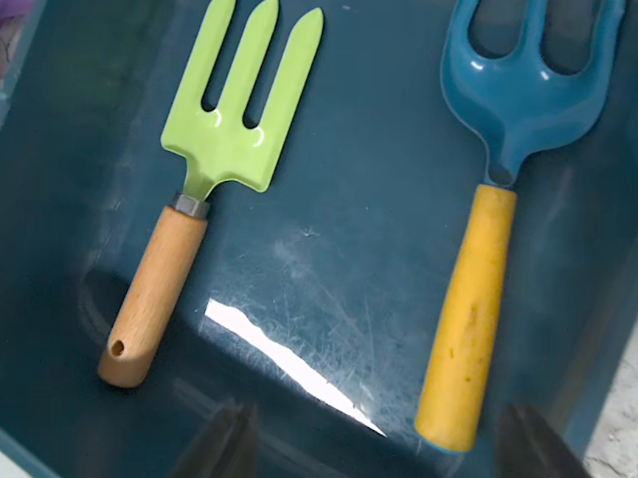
[request] Tell me the depth offset from pixel 19,133 to pixel 199,271. Measure in centimetres. A rough figure will do. Tell me briefly.
[reply] About 4 centimetres.
[request] Pixel 164,189 — depth in centimetres? A rough figure will do. Tell me briefly.
[reply] Approximately 26 centimetres.
[request] Which is the far one, pixel 344,317 or pixel 462,450? Tell me briefly.
[reply] Pixel 344,317 is the more distant one.
[request] Estimate depth: pixel 446,95. Measure in centimetres. A rough figure will do. Tell me briefly.
[reply] It's roughly 21 centimetres from the lens.
[request] What's the camera's distance to pixel 636,401 in centimetres? A rough figure will do. Tell me briefly.
[reply] About 20 centimetres.
